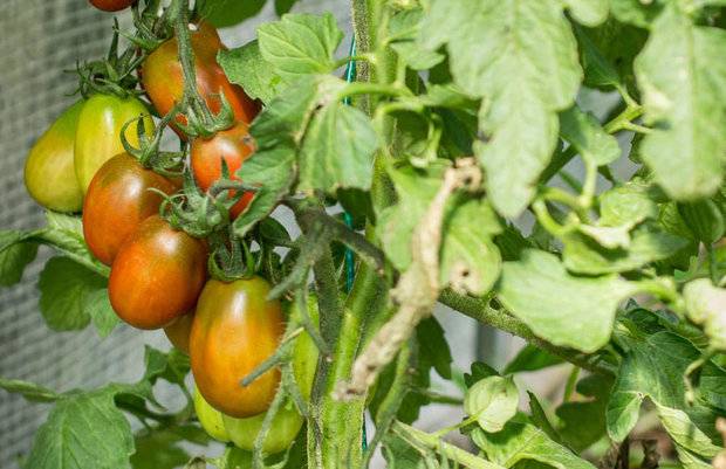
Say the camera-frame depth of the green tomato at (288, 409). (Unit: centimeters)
71.5
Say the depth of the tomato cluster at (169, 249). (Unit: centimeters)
68.0
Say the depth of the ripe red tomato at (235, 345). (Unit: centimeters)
68.3
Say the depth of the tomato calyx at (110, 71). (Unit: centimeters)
73.9
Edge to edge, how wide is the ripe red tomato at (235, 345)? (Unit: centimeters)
3.9
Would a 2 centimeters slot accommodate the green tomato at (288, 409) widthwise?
no
